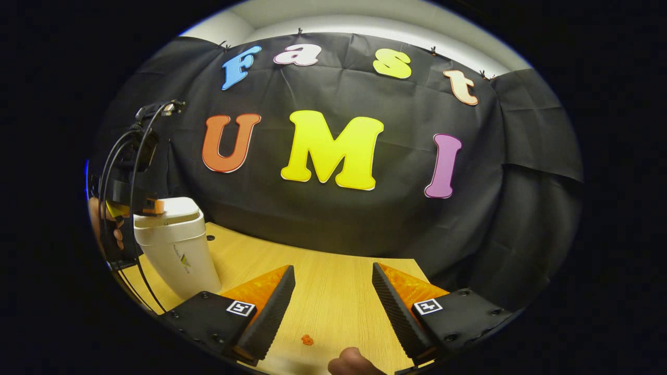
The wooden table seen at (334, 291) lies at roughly 461 mm from the camera.
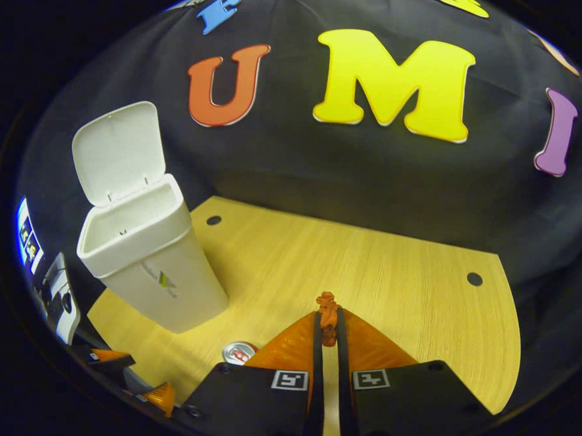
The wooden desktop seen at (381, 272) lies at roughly 470 mm from the camera.
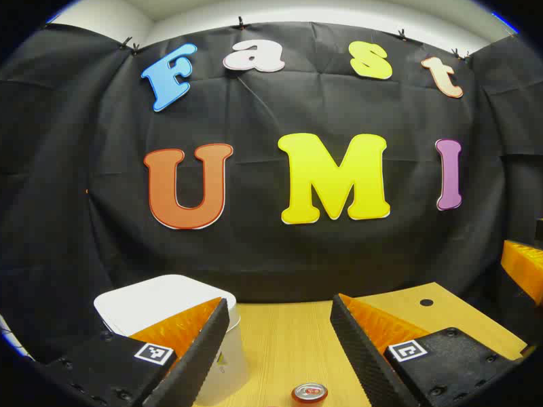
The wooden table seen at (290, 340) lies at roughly 465 mm from the camera.
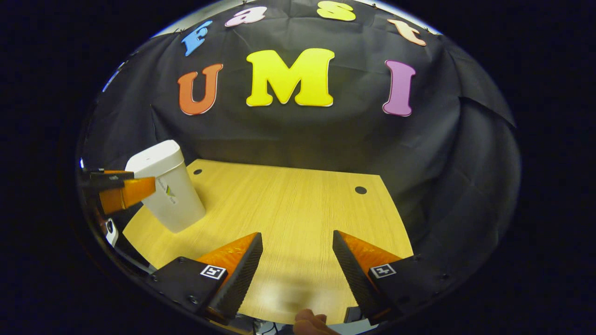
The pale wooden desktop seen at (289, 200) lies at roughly 561 mm from the camera.
